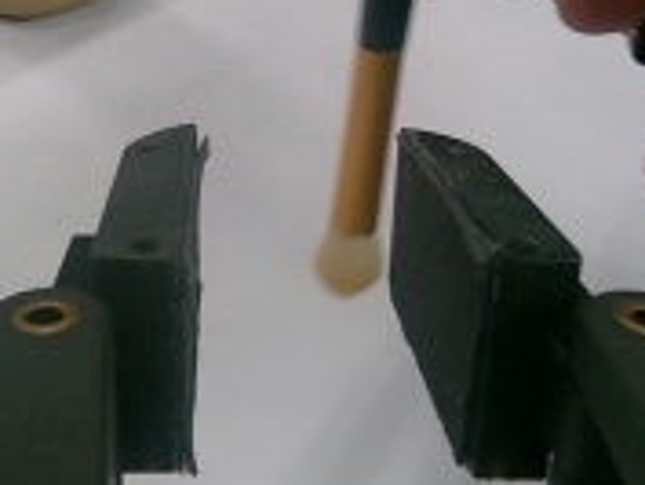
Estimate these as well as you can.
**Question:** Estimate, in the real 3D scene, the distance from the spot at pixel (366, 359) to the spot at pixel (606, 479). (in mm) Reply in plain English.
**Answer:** The spot at pixel (606, 479) lies at a distance from the spot at pixel (366, 359) of about 163 millimeters.

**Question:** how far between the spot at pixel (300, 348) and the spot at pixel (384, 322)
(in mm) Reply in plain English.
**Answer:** The Euclidean distance from the spot at pixel (300, 348) to the spot at pixel (384, 322) measures 32 millimeters.

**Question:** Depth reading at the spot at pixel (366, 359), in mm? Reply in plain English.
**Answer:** The camera depth at the spot at pixel (366, 359) is 239 millimeters.

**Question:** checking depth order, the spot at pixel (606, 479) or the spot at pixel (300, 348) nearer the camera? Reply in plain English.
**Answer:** Between the spot at pixel (606, 479) and the spot at pixel (300, 348), the one that comes first in depth is the spot at pixel (606, 479).

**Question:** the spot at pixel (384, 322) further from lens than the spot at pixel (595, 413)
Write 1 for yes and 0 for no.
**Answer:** 1

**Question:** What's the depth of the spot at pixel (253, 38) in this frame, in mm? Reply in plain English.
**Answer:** The spot at pixel (253, 38) sits 342 millimeters from the camera.

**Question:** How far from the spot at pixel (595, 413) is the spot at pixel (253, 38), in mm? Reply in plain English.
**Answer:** The spot at pixel (253, 38) and the spot at pixel (595, 413) sit about 293 millimeters from each other.

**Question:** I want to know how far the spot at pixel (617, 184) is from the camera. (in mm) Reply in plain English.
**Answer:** The camera depth at the spot at pixel (617, 184) is 352 millimeters.

